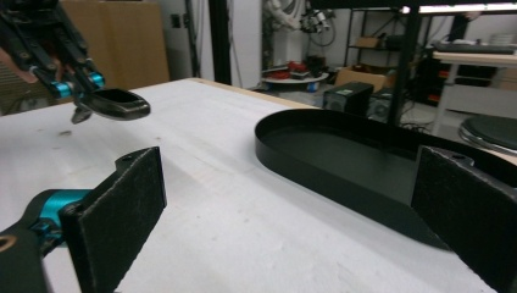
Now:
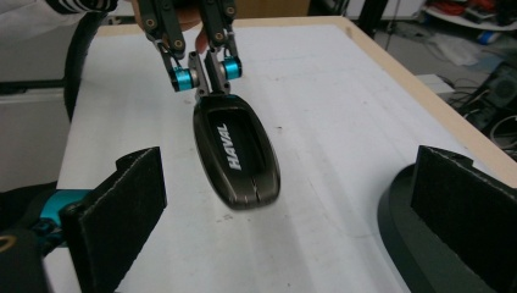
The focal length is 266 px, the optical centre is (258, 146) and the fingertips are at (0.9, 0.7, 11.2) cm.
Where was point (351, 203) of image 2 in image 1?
[234, 157]
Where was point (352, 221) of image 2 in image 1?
[239, 165]
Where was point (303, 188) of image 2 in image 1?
[191, 162]
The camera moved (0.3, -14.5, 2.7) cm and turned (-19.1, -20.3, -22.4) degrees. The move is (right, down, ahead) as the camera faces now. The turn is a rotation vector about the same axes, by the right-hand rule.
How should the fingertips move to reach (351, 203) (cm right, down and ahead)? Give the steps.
In image 1: (234, 157)
Lens distortion: small
Without the rotation = (234, 157) rotated by (19.1, 20.3, 22.4) degrees = (345, 75)
Parallax in y = 75 − 203 = -128 px
Pixels from centre = 75 − 146 = -71 px
Depth = (focal length × move down − pixels from centre × move ahead) / parallax = (266 × (-14.5) − (-71) × 2.7) / (-128) = (-3857 − (-191.7)) / (-128) = -3665.3 / (-128) = 28.6 cm
Right of the camera = (x − centre x) × depth / focal length = (351 − 258) × 28.6 / 266 = 10.0 cm
Down from the camera = (y − centre y) × depth / focal length = (203 − 146) × 28.6 / 266 = 6.1 cm
Offset = (right, down, depth) − fingertips = (10.0, 6.1, 28.6) − (0.9, 0.7, 11.2) = (9.1, 5.4, 17.4) cm
If I closed now, would that point be between the fingertips? no
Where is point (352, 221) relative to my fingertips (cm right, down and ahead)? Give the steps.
In image 1: (239, 165)
Lens distortion: small
Without the rotation = (239, 165) rotated by (19.1, 20.3, 22.4) degrees = (347, 85)
Parallax in y = 85 − 221 = -136 px
Pixels from centre = 85 − 146 = -61 px
Depth = (focal length × move down − pixels from centre × move ahead) / parallax = (266 × (-14.5) − (-61) × 2.7) / (-136) = (-3857 − (-164.7)) / (-136) = -3692.3 / (-136) = 27.1 cm
Right of the camera ≈ 9.7 cm
Down from the camera ≈ 7.8 cm
Offset = (right, down, depth) − fingertips = (9.7, 7.8, 27.1) − (0.9, 0.7, 11.2) = (8.8, 7.1, 15.9) cm
If I closed now, would that point be between the fingertips? no
